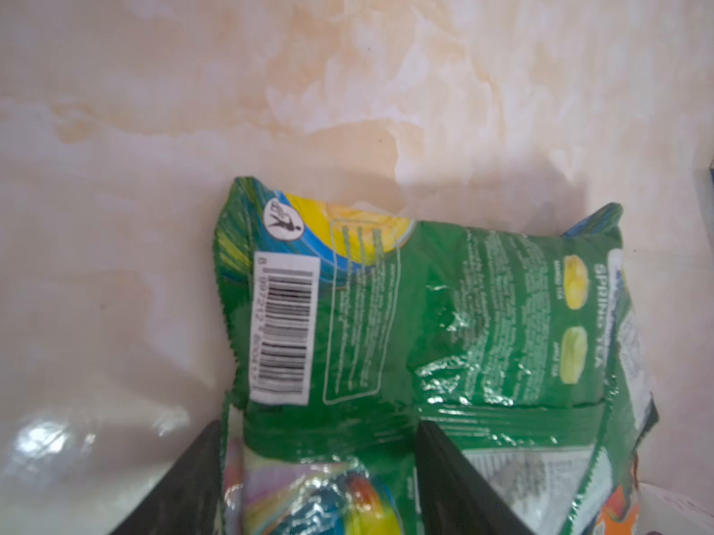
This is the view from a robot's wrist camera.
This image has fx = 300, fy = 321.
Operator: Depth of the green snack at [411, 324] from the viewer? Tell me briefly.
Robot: 8.8 centimetres.
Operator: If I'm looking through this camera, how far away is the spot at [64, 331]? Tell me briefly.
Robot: Its depth is about 6.5 centimetres.
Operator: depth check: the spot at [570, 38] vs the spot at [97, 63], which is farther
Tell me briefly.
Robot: The spot at [570, 38], I'd say.
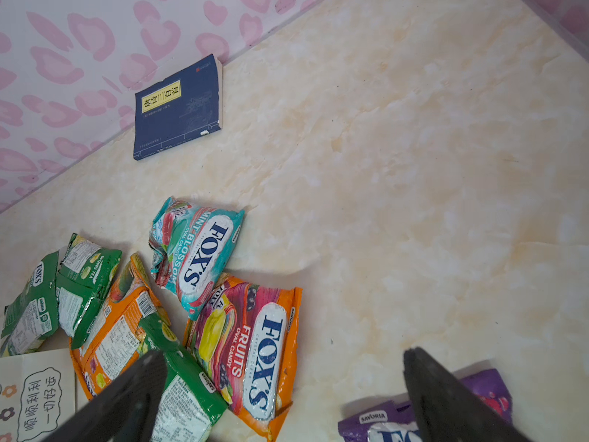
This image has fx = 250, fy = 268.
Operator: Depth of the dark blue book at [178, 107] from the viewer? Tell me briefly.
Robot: 42.6 centimetres.
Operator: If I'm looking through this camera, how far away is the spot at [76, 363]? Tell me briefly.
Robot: Its depth is about 33.4 centimetres.
